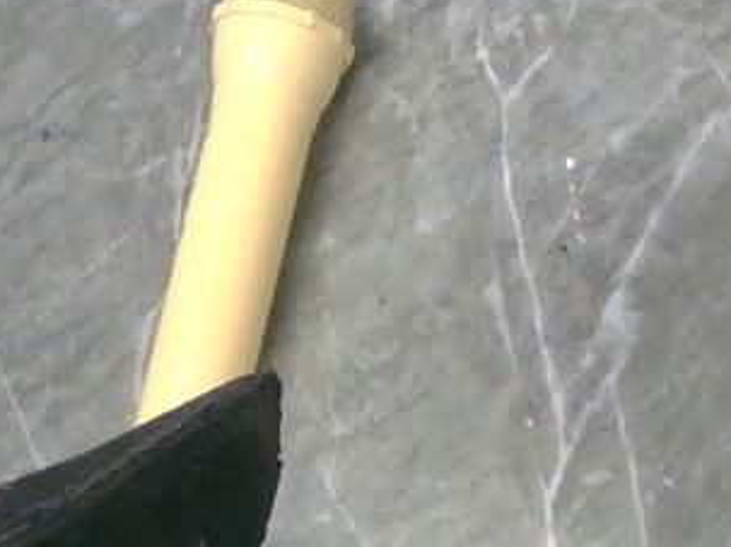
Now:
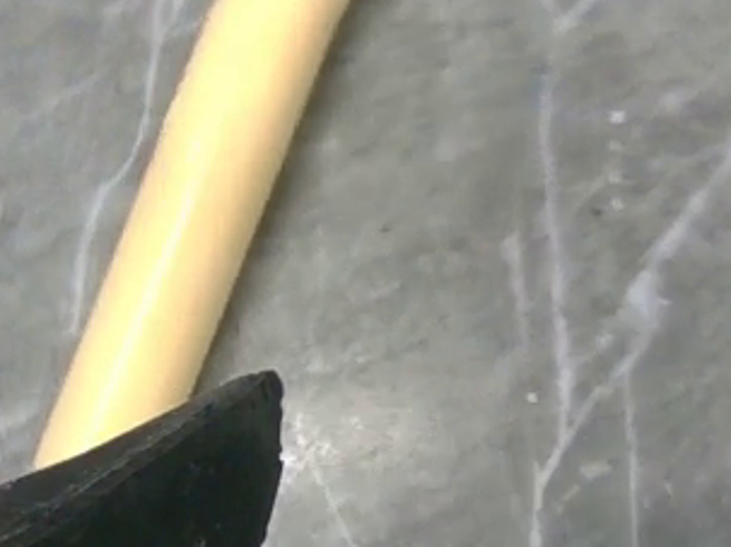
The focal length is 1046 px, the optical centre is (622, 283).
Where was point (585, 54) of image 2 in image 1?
[533, 116]
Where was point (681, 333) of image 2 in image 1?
[658, 340]
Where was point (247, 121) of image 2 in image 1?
[242, 229]
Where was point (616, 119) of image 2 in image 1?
[569, 165]
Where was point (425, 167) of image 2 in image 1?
[409, 242]
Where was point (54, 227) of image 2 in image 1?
[115, 355]
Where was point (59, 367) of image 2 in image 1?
hidden
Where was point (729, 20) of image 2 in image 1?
[658, 57]
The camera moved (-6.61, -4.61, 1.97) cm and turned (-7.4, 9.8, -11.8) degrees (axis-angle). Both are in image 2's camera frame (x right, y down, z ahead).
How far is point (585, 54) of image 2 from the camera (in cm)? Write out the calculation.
In image 1: (533, 116)
Lens distortion: small
With the camera's turn undone = (533, 116) rotated by (7.4, -9.8, 11.8) degrees = (397, -67)
Parallax in x = 397 - 585 = -188 px
Pixels from centre = 397 - 622 = -225 px
Depth = (focal length * move right - pixels from centre * move ahead) / parallax = (1046 * (-6.61) - (-225) * 1.97) / (-188) = (-6914.06 - (-443.25)) / (-188) = -6470.81 / (-188) = 34.4 cm
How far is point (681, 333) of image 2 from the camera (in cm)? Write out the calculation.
In image 1: (658, 340)
Lens distortion: small
With the camera's turn undone = (658, 340) rotated by (7.4, -9.8, 11.8) degrees = (481, 193)
Parallax in x = 481 - 681 = -200 px
Pixels from centre = 481 - 622 = -141 px
Depth = (focal length * move right - pixels from centre * move ahead) / parallax = (1046 * (-6.61) - (-141) * 1.97) / (-200) = (-6914.06 - (-277.77)) / (-200) = -6636.29 / (-200) = 33.2 cm
